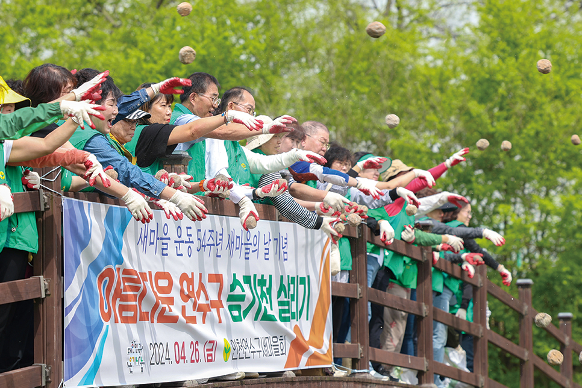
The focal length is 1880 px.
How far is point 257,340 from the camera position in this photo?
39.3 ft

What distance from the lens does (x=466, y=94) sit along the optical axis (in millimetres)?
33831

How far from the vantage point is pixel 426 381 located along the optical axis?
16.4 metres

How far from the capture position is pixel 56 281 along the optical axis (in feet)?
27.7

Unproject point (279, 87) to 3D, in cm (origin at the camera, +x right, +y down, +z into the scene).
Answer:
(-24, -214, 3778)

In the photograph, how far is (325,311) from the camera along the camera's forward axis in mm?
13501

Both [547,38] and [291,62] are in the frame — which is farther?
[291,62]

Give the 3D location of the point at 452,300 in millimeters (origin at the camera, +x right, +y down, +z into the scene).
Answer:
(1564, 1028, 18142)

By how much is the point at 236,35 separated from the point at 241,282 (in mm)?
27813

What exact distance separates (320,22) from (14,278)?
32.6 meters

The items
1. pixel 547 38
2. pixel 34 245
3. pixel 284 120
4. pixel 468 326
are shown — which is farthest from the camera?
pixel 547 38

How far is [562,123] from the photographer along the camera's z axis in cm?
3212

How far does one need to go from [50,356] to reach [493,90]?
25.5m

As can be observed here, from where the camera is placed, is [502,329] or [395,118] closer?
[395,118]

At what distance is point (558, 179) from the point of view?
108 ft

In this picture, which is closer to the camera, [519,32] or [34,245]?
[34,245]

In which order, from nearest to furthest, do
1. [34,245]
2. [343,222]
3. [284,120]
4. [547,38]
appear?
[34,245] → [284,120] → [343,222] → [547,38]

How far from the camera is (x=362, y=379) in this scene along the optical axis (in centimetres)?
1465

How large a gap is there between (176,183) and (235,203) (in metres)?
1.34

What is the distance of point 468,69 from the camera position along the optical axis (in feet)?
110

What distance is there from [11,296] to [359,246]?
6791mm

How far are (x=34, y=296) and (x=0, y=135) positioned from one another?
114 cm

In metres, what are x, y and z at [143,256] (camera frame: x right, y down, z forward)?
(-0.77, 0.33, 9.79)
